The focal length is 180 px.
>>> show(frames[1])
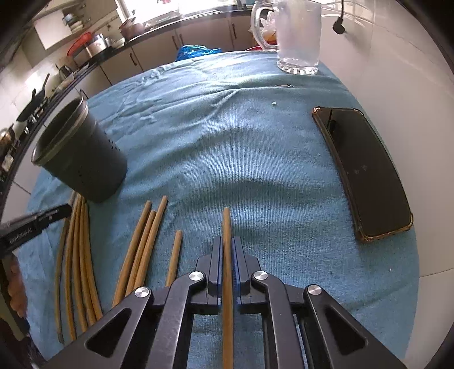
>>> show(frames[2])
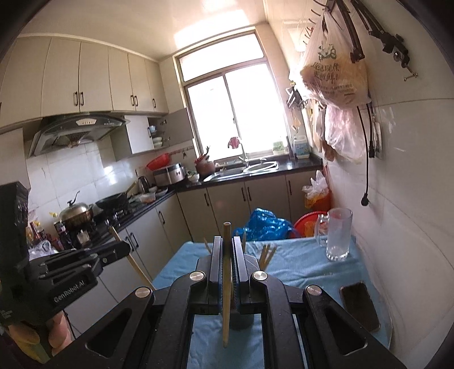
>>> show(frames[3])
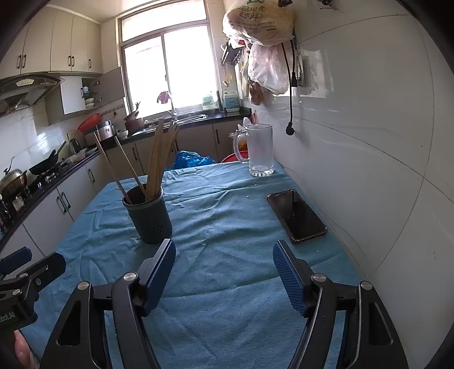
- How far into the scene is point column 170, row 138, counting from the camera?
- 11.0 inches
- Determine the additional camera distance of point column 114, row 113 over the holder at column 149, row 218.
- 54.1 inches
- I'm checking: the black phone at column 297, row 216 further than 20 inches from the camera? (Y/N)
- N
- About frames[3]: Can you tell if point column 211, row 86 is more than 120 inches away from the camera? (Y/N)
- N
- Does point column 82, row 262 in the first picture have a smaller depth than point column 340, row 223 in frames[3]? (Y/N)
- Y
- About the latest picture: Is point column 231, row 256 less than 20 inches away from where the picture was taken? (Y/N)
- Y
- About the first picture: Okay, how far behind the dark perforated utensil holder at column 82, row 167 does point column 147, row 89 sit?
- 6.2 inches
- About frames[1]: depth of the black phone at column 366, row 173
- 5.0 inches
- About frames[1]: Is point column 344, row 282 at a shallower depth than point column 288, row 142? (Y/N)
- Y
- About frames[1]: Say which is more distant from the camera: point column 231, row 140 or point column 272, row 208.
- Point column 231, row 140
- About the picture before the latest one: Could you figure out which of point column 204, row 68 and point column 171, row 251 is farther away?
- Point column 204, row 68
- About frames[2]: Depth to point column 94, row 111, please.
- 39.5 inches
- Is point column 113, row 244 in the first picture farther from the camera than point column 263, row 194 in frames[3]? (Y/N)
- N
